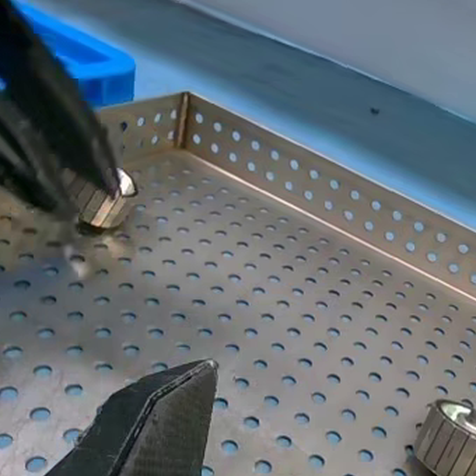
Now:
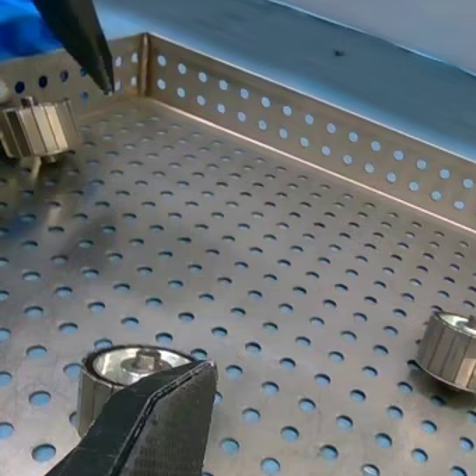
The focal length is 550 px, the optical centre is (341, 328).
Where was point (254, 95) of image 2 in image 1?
[283, 158]
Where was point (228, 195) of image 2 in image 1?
[248, 256]
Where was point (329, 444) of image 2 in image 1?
out of view
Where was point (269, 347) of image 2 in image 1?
[267, 423]
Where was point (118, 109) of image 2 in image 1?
[152, 161]
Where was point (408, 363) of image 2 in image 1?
[405, 448]
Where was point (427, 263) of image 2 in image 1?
[437, 339]
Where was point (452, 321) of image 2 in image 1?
[453, 413]
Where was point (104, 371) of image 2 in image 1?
hidden
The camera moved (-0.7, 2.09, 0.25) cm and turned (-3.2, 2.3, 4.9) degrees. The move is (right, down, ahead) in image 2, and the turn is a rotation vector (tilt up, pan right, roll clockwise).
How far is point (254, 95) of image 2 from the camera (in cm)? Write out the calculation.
Same point in image 1: (283, 158)
Lens distortion: small
With the camera's turn undone = (283, 158) rotated by (3.2, -2.3, -4.9) degrees = (243, 129)
Disparity in y = 129 - 95 = 34 px
Pixels from centre = 129 - 328 = -199 px
Depth = (focal length · move down - pixels from centre · move ahead) / disparity = (550 · 2.09 - (-199) · 0.25) / 34 = (1149.5 - (-49.75)) / 34 = 1199.25 / 34 = 35.3 cm
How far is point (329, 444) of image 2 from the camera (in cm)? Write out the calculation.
Same point in image 1: out of view, so can't triangulate
Depth by eye ≈ 18.9 cm
